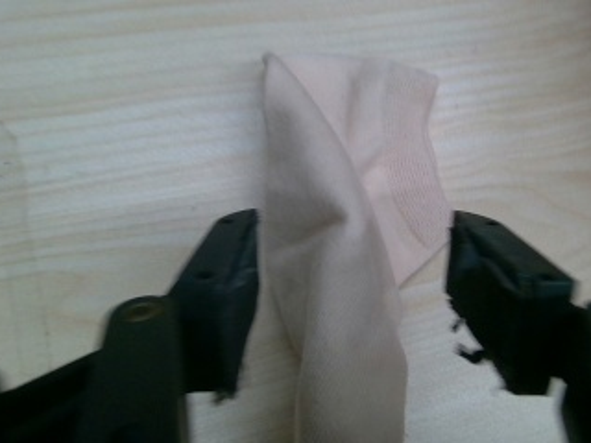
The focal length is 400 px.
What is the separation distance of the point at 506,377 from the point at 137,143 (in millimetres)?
138

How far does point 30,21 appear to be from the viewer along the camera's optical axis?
0.16 meters

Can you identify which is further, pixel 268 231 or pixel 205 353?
pixel 268 231

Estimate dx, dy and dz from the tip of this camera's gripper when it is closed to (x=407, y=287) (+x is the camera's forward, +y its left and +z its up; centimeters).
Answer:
(3.4, -2.5, -1.7)

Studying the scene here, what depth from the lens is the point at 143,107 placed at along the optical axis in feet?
0.50

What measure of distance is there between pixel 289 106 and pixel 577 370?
9.3 cm

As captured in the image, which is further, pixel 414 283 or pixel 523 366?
pixel 414 283

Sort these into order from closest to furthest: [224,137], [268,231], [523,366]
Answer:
[523,366], [268,231], [224,137]

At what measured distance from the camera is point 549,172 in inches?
6.12

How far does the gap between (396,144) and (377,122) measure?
0.037 feet

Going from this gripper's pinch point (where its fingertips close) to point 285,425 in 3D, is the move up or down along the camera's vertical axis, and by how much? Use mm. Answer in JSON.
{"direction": "down", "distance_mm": 62}

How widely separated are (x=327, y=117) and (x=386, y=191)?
3.6 cm

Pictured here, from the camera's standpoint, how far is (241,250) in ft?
0.28

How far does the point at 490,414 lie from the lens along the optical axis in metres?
0.14

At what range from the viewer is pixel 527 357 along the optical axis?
0.235 feet

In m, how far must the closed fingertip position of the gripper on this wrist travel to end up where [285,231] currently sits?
0.02

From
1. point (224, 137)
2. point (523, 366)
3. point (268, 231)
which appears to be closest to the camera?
point (523, 366)

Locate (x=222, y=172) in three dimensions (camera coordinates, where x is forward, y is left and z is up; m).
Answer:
(0.150, 0.027, 0.018)

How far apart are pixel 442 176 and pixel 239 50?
0.307 feet

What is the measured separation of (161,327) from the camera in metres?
0.07

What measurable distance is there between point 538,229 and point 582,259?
21 millimetres

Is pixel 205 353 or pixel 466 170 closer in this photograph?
pixel 205 353

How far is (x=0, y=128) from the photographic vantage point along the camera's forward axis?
150 millimetres

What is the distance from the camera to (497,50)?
163 mm

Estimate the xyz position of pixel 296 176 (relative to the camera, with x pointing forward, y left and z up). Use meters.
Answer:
(0.110, 0.000, 0.012)

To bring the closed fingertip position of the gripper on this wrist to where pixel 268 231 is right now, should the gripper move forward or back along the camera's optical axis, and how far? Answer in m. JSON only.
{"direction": "forward", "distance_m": 0.020}

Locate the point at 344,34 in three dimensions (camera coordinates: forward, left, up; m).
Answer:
(0.161, -0.020, 0.076)
